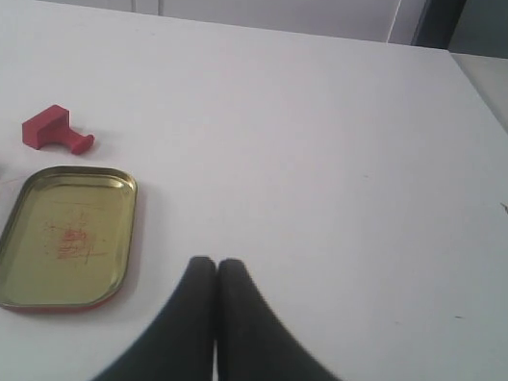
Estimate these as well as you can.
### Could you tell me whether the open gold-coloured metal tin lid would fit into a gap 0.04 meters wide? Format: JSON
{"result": false}

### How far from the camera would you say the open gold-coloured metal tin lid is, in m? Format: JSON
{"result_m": 0.346}

